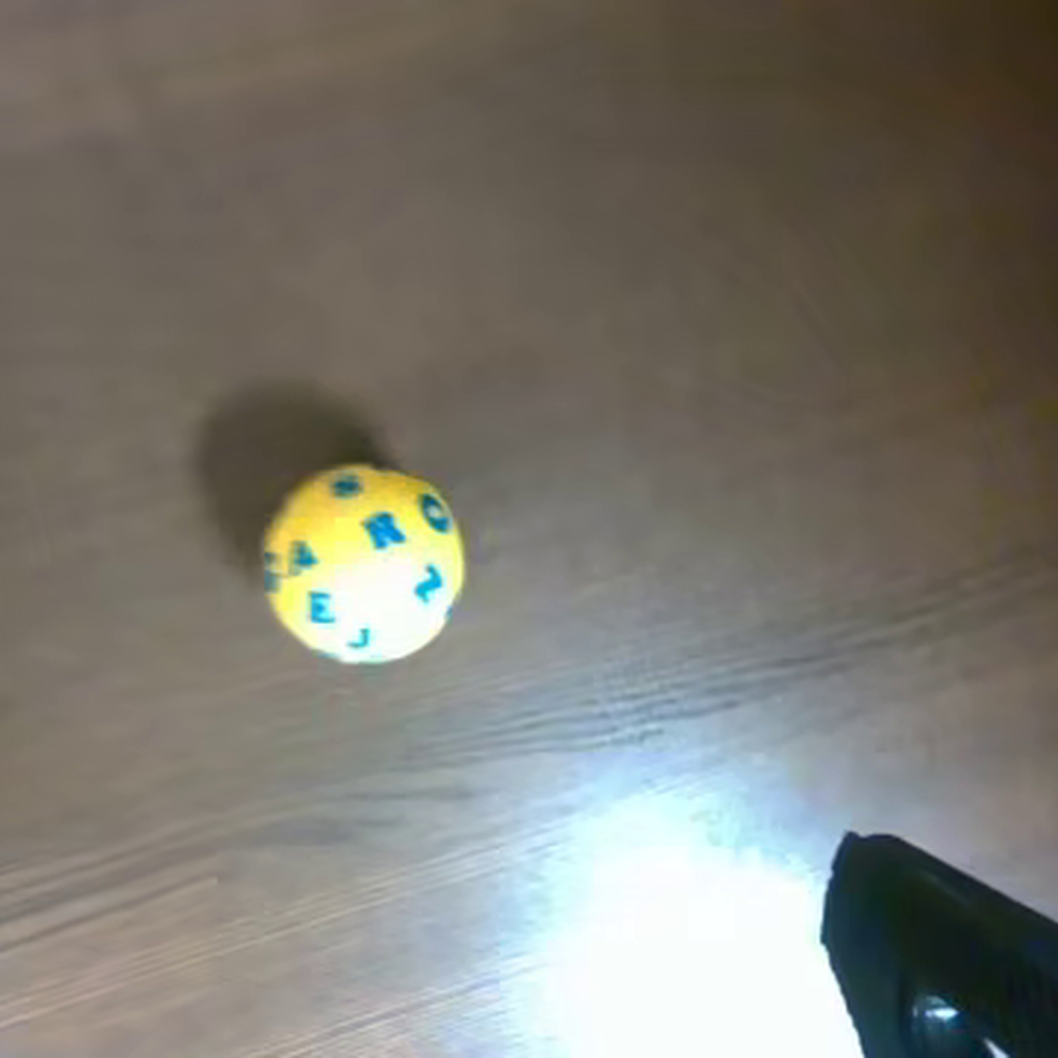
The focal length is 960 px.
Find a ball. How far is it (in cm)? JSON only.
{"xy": [362, 545], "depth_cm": 29.1}
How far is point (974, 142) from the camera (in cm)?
38.1
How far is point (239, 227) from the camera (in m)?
0.343
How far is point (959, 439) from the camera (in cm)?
38.6
